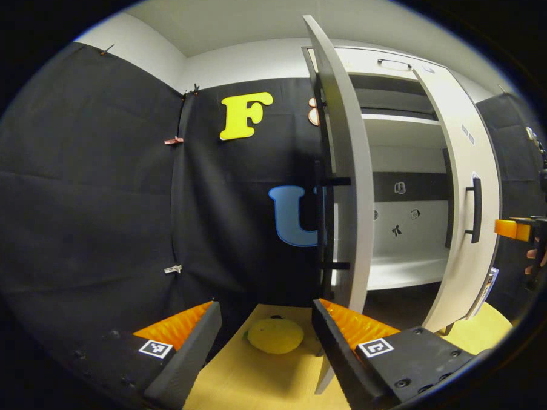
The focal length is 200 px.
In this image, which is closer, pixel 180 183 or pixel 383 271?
pixel 383 271

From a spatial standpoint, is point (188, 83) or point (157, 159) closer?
point (157, 159)

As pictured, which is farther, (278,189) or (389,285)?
(278,189)

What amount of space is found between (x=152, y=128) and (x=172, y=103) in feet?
0.822

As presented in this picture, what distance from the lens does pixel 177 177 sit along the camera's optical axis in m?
0.877

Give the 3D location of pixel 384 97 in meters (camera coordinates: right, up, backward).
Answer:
(0.401, 0.442, -0.504)

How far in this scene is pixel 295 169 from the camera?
0.863m

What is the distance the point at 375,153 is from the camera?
0.647 meters

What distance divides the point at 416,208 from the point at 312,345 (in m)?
0.726

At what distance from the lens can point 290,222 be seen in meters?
0.864

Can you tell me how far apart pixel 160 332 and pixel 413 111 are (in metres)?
0.986

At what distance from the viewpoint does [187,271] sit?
89.9cm

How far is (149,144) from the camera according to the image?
2.333 ft

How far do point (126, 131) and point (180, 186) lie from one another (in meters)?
0.418

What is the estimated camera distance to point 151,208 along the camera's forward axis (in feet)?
2.401

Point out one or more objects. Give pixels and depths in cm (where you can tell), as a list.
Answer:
- desk (254,385)
- cabinet (399,172): 62.4 cm
- yellow round coaster (275,335): 54.6 cm
- shelf (402,272): 44.2 cm

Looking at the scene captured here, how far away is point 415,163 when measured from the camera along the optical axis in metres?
0.603

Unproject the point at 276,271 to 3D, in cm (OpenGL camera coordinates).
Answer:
(1.6, -36.1, -87.5)
